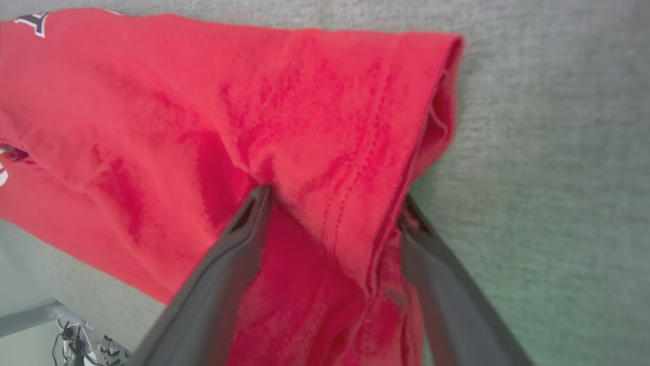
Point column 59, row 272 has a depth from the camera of 9.2 inches.
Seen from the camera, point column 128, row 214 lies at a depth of 5.5 inches.
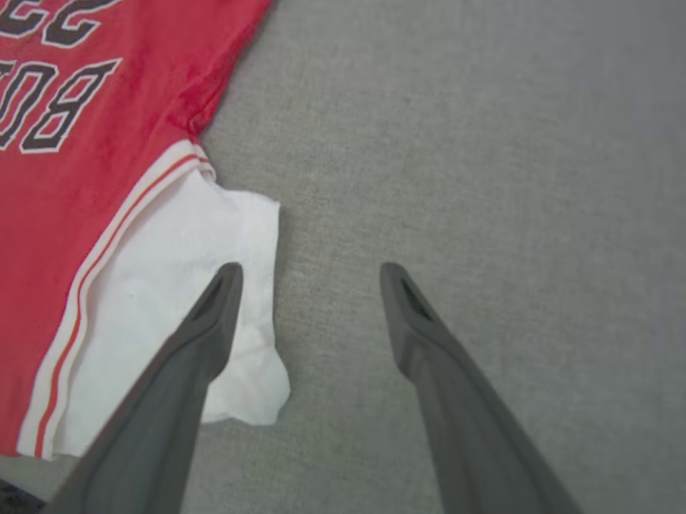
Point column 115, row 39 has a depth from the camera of 7.6 inches.
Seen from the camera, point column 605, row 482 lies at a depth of 5.8 inches.
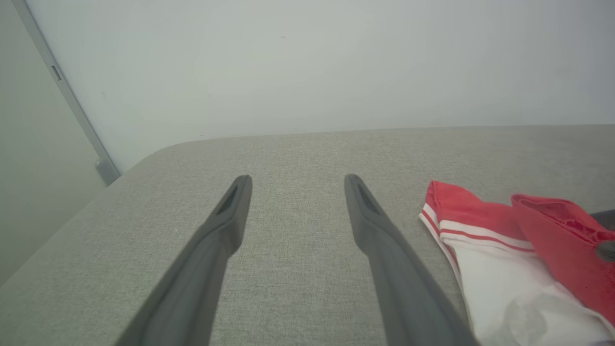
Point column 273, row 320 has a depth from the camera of 6.9 inches.
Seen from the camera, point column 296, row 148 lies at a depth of 15.7 inches.
